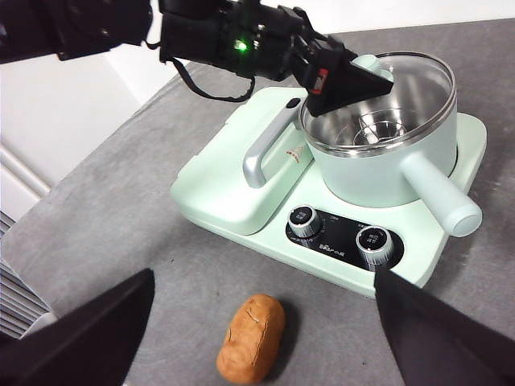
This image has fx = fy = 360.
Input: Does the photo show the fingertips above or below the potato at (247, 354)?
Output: above
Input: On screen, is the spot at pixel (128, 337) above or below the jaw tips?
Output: below
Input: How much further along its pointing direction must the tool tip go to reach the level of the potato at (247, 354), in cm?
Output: 17.1 centimetres
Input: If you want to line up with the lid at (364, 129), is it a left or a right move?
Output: right
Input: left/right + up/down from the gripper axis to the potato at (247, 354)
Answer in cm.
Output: 1.7 centimetres to the left, then 20.6 centimetres down
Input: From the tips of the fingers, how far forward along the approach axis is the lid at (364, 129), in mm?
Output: 320 millimetres
